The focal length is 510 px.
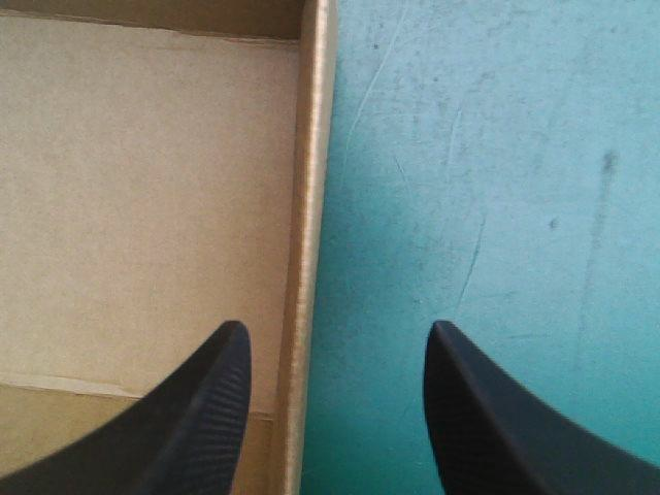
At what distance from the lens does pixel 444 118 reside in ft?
0.777

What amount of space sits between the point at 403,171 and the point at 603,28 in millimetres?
109

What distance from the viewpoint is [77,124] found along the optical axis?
9.44 inches

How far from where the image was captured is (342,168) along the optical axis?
24.1 centimetres

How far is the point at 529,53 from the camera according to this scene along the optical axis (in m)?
0.233

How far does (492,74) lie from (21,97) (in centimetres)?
21.8

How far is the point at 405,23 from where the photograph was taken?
0.234 m

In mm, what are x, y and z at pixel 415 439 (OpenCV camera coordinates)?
(42, 106, 252)

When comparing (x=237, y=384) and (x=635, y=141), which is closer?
(x=237, y=384)

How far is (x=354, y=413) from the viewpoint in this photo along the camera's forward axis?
0.826ft

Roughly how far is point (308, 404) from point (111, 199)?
0.137 metres

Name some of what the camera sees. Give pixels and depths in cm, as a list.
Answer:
- floor (423, 217): 24.1 cm

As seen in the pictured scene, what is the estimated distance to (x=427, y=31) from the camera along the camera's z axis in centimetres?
23.4

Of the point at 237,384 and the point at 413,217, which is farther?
the point at 413,217

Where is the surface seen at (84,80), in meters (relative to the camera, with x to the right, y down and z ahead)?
(-0.114, -0.066, 0.238)

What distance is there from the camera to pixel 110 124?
24.0 cm

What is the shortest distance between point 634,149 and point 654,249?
0.047m

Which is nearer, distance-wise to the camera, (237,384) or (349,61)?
(237,384)
